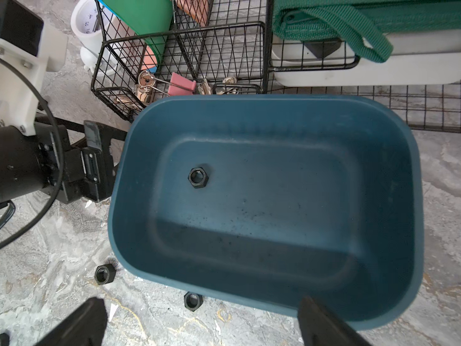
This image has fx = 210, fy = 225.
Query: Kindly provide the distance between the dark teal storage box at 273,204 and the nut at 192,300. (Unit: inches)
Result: Approx. 5.2 in.
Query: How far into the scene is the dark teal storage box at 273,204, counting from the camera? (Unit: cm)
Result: Approx. 23.4 cm.
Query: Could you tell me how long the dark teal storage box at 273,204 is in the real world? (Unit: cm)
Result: Approx. 25.3 cm.
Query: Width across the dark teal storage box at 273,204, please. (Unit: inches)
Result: Approx. 6.7 in.
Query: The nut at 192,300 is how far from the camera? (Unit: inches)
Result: Approx. 9.1 in.
